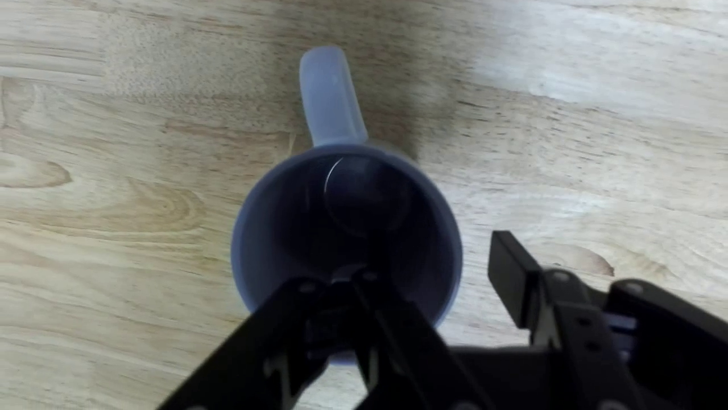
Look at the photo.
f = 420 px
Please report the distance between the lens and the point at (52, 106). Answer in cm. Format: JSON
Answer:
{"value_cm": 27.7}
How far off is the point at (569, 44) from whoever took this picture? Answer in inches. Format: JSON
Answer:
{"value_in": 9.6}
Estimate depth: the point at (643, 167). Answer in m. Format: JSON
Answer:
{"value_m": 0.257}
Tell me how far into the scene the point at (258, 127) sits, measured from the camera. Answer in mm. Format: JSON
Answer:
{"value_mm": 269}
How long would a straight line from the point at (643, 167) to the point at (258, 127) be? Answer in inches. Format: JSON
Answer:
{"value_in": 9.5}
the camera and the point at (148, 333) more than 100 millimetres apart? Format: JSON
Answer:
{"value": true}
